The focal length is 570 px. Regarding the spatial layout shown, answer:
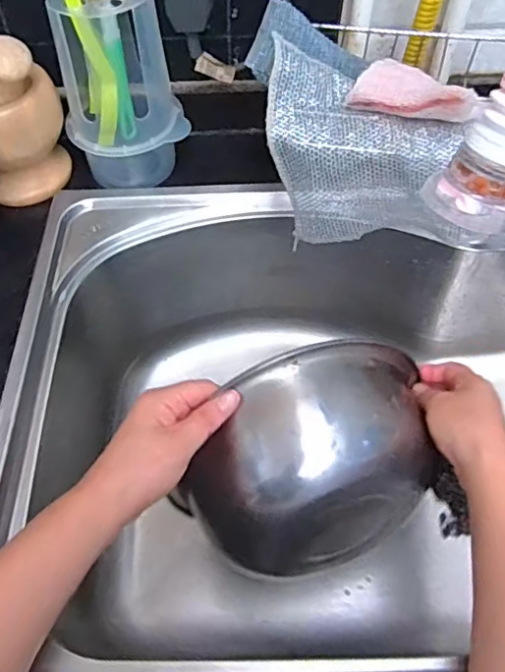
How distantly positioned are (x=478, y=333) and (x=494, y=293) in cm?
6.9

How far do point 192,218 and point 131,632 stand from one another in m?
0.362

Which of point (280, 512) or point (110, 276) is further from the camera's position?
point (110, 276)

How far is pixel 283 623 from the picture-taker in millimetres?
546

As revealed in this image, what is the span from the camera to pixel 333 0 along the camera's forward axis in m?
0.500

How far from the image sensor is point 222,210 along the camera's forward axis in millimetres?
562

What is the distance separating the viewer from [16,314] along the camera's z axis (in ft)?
1.548

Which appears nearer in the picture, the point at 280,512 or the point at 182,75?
the point at 280,512

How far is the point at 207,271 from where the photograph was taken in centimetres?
59.1

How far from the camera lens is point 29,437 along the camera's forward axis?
42.7cm

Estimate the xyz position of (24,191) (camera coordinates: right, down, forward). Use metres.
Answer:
(-0.226, -0.146, 0.533)

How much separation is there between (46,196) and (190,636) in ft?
1.378

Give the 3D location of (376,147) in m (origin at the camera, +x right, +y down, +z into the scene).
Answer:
(0.084, -0.131, 0.375)

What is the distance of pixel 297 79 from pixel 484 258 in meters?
0.270

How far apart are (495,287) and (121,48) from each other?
0.426m

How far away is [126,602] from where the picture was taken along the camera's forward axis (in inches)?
19.97

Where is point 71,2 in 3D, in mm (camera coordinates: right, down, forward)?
(-144, -266, 410)

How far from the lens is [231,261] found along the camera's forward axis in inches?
23.16

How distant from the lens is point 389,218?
41.8cm

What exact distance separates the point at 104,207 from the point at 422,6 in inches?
13.30
